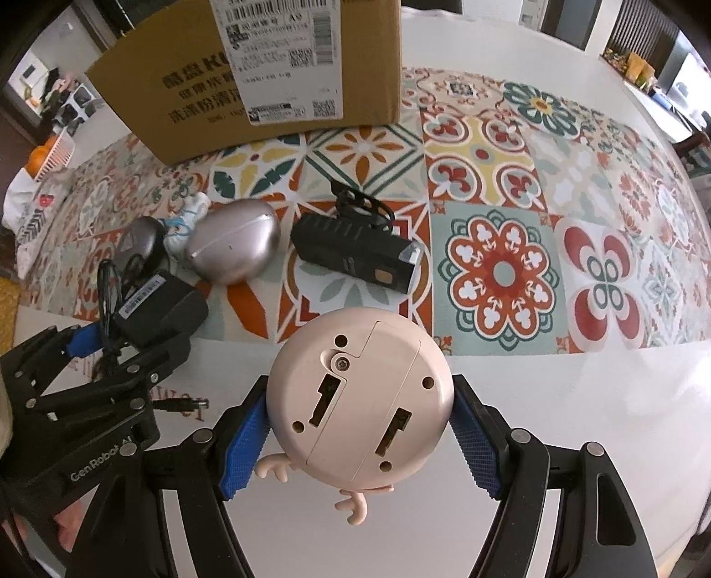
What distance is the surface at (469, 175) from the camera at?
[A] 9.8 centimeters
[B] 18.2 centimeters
B
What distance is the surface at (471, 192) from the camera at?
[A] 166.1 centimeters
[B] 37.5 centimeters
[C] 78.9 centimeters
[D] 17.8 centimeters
D
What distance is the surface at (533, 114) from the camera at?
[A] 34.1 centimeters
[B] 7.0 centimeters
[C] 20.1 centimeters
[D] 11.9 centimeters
C
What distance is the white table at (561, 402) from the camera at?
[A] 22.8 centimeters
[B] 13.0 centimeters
B
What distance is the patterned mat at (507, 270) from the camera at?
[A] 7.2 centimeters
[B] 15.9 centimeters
B
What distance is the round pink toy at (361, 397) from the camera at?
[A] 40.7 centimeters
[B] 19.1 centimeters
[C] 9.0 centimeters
C
